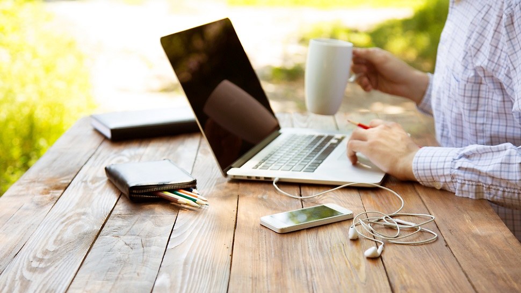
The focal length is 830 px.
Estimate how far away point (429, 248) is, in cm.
106.1
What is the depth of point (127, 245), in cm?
105.5
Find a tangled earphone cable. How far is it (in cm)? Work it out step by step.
Position in the image: (379, 221)
Edges: (273, 184), (435, 239)
Size in the image = √((435 − 273)² + (239 − 184)²) = 171 px
Physical size ≈ 22.9 cm
Depth = focal length × physical size / size in the image = 830 × 22.9 / 171 = 111.2 cm
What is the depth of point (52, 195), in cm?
120.7
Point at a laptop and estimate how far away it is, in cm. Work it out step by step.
Position in the image: (252, 116)
Edges: (162, 37), (362, 184)
Size in the image = √((362 − 162)² + (184 − 37)²) = 248 px
Physical size ≈ 40.2 cm
Depth = focal length × physical size / size in the image = 830 × 40.2 / 248 = 134.5 cm
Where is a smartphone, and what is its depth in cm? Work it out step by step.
Position in the image: (305, 217)
Edges: (260, 223), (352, 212)
Size in the image = √((352 − 260)² + (223 − 212)²) = 93 px
Physical size ≈ 12.4 cm
Depth = focal length × physical size / size in the image = 830 × 12.4 / 93 = 110.7 cm
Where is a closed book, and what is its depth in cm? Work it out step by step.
Position in the image: (144, 123)
Edges: (93, 125), (195, 121)
Size in the image = √((195 − 93)² + (125 − 121)²) = 102 px
Physical size ≈ 18.5 cm
Depth = focal length × physical size / size in the image = 830 × 18.5 / 102 = 150.5 cm
